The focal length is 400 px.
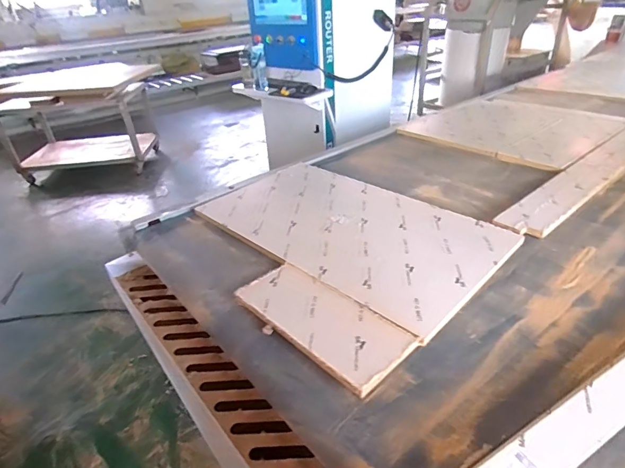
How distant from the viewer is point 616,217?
1148 mm

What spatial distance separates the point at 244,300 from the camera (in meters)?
0.862

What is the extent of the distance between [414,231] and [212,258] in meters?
0.540

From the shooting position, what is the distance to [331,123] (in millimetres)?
2700

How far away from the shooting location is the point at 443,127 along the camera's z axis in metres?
1.898

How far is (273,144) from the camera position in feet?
9.307

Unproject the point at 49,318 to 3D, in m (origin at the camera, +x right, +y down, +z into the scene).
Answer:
(-1.612, 0.520, 2.462)

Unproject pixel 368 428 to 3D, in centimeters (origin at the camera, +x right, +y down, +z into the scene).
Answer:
(8.5, 29.8, 61.6)

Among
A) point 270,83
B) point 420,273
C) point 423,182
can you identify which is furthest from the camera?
point 270,83

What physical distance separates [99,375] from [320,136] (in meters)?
1.912

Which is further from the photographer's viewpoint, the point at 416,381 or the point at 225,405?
the point at 225,405

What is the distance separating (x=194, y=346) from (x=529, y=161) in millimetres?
1333

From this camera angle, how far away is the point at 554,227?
107.6 cm

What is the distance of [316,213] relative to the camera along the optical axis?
119.7 centimetres

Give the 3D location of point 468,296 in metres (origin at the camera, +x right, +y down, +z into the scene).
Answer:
(0.331, 0.132, 0.856)

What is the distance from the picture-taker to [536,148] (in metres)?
1.609

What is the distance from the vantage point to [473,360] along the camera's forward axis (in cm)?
72.4

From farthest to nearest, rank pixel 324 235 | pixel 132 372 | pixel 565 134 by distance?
pixel 132 372
pixel 565 134
pixel 324 235

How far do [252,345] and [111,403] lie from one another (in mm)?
1536

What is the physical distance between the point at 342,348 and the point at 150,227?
784 millimetres

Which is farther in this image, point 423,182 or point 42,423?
point 42,423

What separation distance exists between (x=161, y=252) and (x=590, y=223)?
1.204 meters

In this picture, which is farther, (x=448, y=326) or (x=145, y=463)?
(x=145, y=463)
